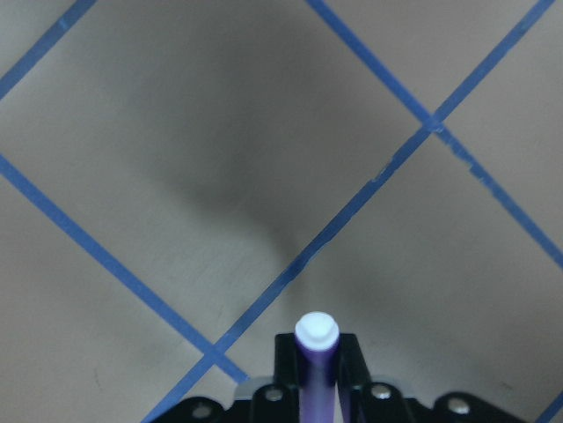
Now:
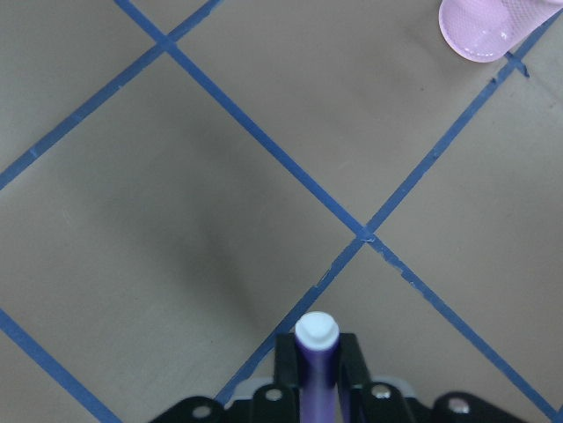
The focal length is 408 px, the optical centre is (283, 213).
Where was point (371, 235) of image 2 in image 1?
[439, 125]
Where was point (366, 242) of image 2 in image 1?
[433, 133]
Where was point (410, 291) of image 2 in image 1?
[478, 188]
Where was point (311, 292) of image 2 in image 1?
[369, 186]
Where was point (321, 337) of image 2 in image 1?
moved
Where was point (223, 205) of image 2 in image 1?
[272, 87]
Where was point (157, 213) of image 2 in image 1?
[200, 95]
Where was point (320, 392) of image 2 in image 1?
on the gripper
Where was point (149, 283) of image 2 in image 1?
[196, 172]
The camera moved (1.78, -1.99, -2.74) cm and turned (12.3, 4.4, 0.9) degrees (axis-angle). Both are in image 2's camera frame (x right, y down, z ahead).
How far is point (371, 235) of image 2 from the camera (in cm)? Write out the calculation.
In image 1: (439, 125)
Lens distortion: small
With the camera's turn undone = (439, 125) rotated by (-12.3, -4.4, -0.9) degrees = (400, 213)
Disparity in x = 400 − 371 = 29 px
Pixels from centre = 400 − 283 = 117 px
Depth = (focal length × move right − pixels from centre × move ahead) / disparity = (408 × 1.78 − 117 × (-2.74)) / 29 = (726.24 − (-320.58)) / 29 = 1046.82 / 29 = 36.1 cm
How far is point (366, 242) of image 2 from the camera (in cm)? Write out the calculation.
In image 1: (433, 133)
Lens distortion: small
With the camera's turn undone = (433, 133) rotated by (-12.3, -4.4, -0.9) degrees = (395, 220)
Disparity in x = 395 − 366 = 29 px
Pixels from centre = 395 − 283 = 112 px
Depth = (focal length × move right − pixels from centre × move ahead) / disparity = (408 × 1.78 − 112 × (-2.74)) / 29 = (726.24 − (-306.88)) / 29 = 1033.12 / 29 = 35.6 cm
